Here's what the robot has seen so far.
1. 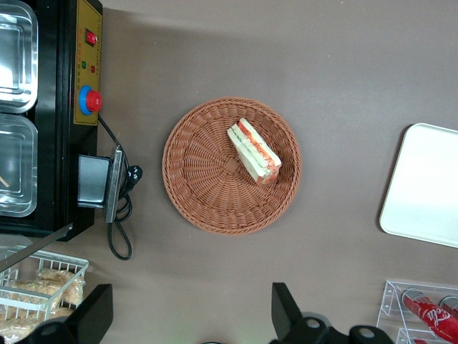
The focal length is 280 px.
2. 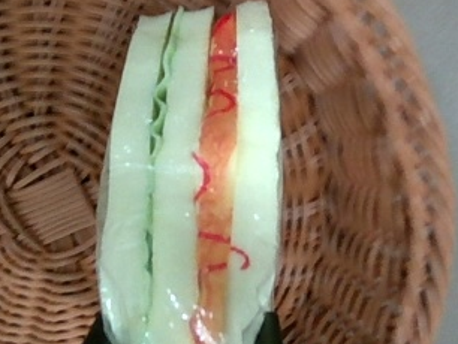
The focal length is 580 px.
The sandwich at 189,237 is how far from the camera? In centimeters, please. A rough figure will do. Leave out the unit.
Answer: 15
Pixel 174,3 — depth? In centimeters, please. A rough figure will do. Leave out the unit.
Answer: 21
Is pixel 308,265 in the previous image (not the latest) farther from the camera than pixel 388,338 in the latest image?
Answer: Yes
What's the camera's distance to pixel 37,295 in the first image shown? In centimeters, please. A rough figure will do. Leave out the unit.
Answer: 53
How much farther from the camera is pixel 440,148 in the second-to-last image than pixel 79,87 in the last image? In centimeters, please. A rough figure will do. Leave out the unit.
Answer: 41
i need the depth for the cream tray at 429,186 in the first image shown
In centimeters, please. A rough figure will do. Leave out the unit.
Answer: 64
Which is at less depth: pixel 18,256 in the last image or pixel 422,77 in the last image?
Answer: pixel 422,77 in the last image
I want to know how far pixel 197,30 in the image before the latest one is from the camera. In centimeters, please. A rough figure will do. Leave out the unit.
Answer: 60
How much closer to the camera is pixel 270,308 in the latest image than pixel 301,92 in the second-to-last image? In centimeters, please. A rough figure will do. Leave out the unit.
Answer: 46
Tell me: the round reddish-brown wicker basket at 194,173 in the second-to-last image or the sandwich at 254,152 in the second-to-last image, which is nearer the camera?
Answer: sandwich
